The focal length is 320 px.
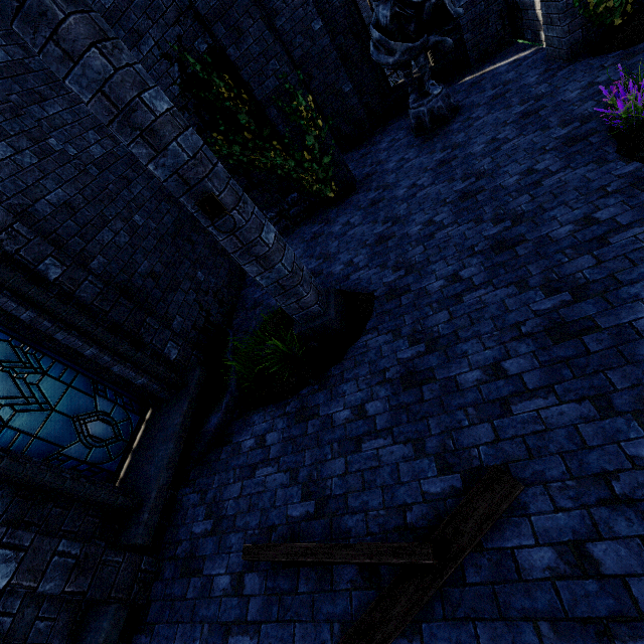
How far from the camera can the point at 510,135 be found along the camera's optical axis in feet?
18.2

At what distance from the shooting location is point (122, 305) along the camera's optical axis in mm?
4902

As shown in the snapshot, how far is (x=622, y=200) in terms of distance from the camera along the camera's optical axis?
3549mm

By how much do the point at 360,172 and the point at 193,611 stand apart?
8789 millimetres

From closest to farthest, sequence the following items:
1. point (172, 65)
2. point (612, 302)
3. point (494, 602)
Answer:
point (494, 602), point (612, 302), point (172, 65)

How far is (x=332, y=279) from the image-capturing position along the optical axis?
231 inches

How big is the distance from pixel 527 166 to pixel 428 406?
402 cm

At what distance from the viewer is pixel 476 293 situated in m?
3.87

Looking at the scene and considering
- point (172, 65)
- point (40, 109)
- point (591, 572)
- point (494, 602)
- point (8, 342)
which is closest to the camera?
point (591, 572)

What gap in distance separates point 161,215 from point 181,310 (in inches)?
81.7

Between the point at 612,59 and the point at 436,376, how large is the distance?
20.6 ft

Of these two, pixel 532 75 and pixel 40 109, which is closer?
pixel 40 109

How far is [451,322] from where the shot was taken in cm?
381

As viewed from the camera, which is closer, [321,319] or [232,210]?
[232,210]

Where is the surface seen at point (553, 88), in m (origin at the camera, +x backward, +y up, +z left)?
(-5.72, 4.16, -4.12)

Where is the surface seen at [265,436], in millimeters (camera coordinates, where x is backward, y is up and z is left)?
(-4352, -1543, 768)

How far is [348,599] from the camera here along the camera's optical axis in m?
2.66

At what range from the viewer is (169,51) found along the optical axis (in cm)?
623

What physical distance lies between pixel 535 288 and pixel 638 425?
1592mm

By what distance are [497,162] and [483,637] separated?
234 inches

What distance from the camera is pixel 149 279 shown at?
5.61 metres

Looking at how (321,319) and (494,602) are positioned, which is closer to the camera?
(494,602)

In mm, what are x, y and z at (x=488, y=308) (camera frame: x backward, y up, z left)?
(-3645, 154, -1885)
